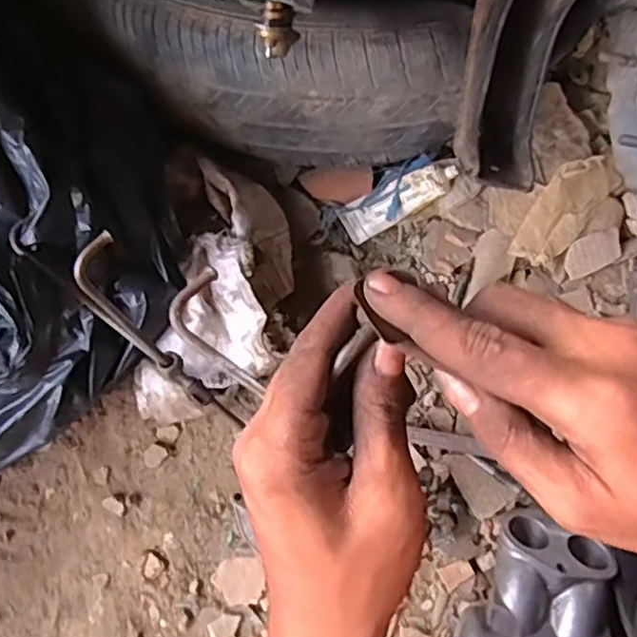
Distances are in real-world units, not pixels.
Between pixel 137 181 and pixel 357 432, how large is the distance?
41.4 cm

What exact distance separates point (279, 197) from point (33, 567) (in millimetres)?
426

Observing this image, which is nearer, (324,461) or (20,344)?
(324,461)

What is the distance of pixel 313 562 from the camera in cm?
23.8

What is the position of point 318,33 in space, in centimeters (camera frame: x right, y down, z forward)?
(0.0, -24.2, 54.1)

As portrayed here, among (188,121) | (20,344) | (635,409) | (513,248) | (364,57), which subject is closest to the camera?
(635,409)

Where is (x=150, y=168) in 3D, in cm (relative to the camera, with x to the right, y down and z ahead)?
(-15.6, -13.9, 59.9)

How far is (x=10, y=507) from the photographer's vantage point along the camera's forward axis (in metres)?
0.642

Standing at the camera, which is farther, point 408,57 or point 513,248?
point 513,248

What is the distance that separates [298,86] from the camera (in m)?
0.557

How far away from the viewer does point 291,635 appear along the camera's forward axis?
0.825 ft

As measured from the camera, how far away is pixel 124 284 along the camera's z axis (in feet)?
1.882

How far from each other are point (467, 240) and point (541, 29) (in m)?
0.218

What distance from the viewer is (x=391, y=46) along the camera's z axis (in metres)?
0.547

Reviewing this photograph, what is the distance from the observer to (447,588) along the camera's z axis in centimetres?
63.9

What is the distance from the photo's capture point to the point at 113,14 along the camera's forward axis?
21.97 inches

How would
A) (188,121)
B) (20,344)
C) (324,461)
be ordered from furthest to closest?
(188,121) → (20,344) → (324,461)

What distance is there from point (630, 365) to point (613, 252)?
520mm

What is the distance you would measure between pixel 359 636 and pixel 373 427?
74 millimetres

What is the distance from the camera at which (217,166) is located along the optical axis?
2.052 ft

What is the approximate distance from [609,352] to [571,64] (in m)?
0.591

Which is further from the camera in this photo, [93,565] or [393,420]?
[93,565]

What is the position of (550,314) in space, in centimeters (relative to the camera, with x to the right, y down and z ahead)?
(8.3, -0.2, 23.6)
